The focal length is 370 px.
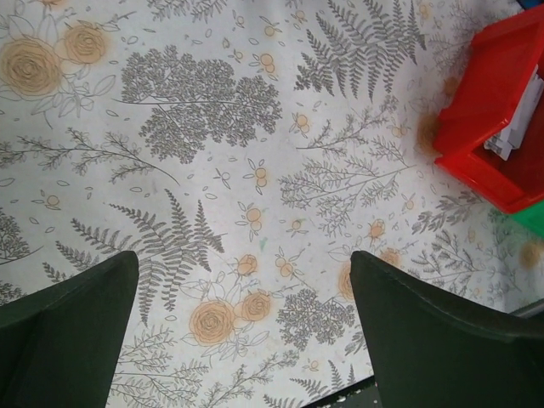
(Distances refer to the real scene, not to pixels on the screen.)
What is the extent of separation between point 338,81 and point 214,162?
14.0 centimetres

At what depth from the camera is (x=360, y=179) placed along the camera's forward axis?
0.36m

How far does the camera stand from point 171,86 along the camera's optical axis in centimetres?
28.1

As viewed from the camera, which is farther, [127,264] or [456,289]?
[456,289]

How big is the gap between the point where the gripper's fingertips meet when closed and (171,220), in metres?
0.16

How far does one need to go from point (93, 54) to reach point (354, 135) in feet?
0.76

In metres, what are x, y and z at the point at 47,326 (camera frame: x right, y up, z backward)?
(-0.050, -0.027, -0.078)

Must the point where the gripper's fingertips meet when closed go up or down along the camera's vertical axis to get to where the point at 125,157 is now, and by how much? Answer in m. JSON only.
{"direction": "up", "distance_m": 0.056}

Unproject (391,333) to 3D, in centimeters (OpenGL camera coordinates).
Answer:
(3.5, -3.8, -10.8)

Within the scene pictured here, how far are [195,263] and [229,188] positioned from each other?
6.9cm

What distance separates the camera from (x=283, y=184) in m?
0.33

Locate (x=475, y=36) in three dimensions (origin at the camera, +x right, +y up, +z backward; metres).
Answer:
(0.215, 0.177, -0.398)

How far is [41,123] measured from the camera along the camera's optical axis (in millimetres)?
247

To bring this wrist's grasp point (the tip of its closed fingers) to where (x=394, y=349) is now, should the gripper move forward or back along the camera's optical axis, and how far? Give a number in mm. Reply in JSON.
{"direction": "back", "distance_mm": 42}

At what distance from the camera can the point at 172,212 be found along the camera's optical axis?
11.38 inches

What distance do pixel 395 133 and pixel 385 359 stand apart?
29.7cm

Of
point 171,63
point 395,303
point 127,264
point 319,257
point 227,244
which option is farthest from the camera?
point 319,257

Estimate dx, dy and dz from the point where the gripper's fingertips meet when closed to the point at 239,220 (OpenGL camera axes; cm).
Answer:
(-1.7, 0.6, -16.4)

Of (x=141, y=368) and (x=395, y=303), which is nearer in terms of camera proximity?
(x=395, y=303)

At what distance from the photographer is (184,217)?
293mm

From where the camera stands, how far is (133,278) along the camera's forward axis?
0.455 feet

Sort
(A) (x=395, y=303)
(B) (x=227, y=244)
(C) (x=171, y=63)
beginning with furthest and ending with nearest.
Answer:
(B) (x=227, y=244) → (C) (x=171, y=63) → (A) (x=395, y=303)

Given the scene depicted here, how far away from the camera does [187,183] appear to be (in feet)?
0.96

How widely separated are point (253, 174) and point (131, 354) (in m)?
0.18

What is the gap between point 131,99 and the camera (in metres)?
0.27

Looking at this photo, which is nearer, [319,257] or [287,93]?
[287,93]

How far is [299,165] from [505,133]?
9.20 inches
